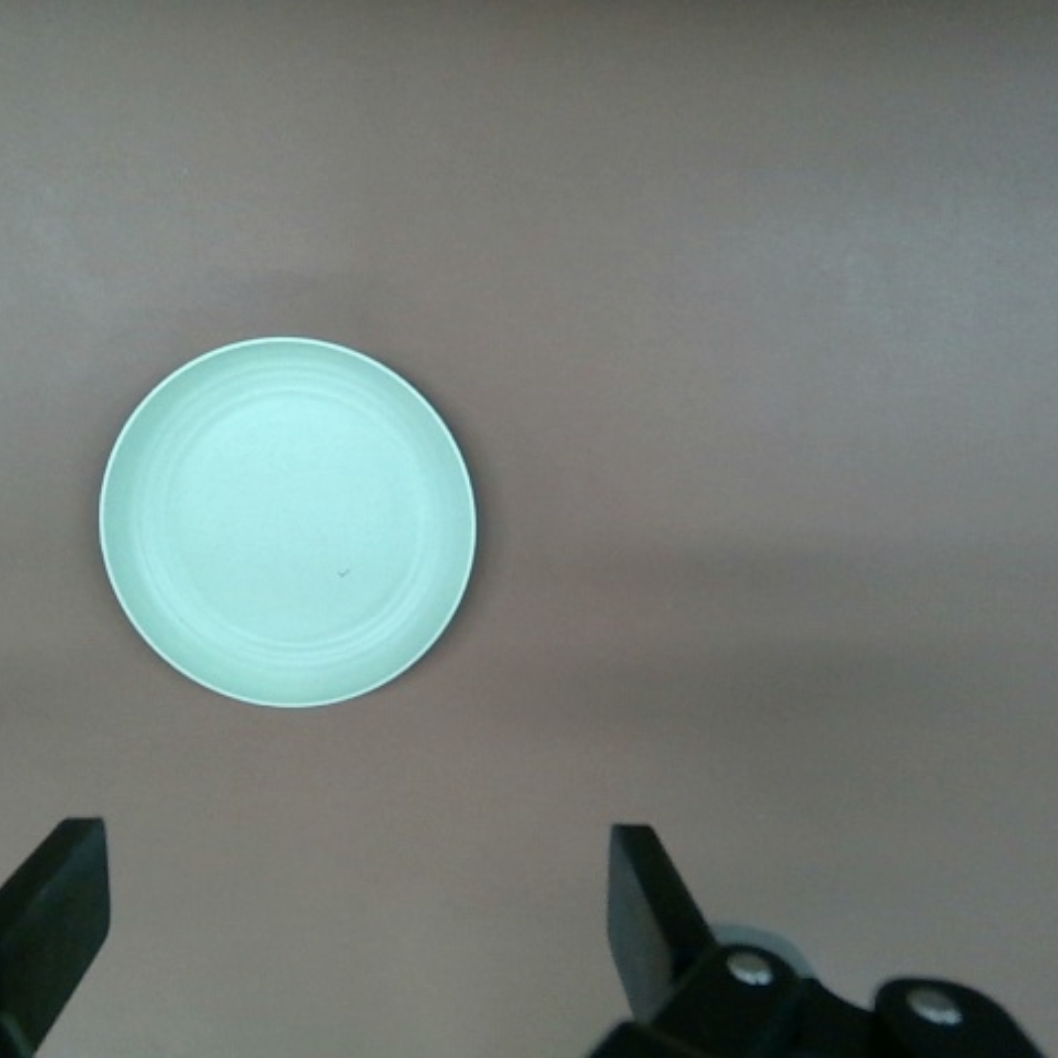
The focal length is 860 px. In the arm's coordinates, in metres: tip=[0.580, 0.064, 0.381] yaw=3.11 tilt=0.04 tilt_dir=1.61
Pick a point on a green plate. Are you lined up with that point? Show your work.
Green plate: at (289, 519)
Spot straight below the gripper: (397, 537)
Gap right in the image ≈ -0.067 m
Gap up in the image ≈ 0.012 m
Image right, in the arm's axes = (cos(yaw), sin(yaw)) = (cos(3.11), sin(3.11)) = (-1.000, 0.032)
Image up, in the arm's axes = (-sin(yaw), cos(yaw)) = (-0.032, -1.000)
Move = gap right × image right + gap up × image up = -0.067 × (-1.000, 0.032) + 0.012 × (-0.032, -1.000) = (0.067, -0.014) m
New position = tip + move = (0.580, 0.064) + (0.067, -0.014) = (0.647, 0.050) m
Distance to move = √(0.067² + (-0.014)²) = 0.068 m
Lined up (within 0.02 m)? 0.068 ≥ 0.02, so no
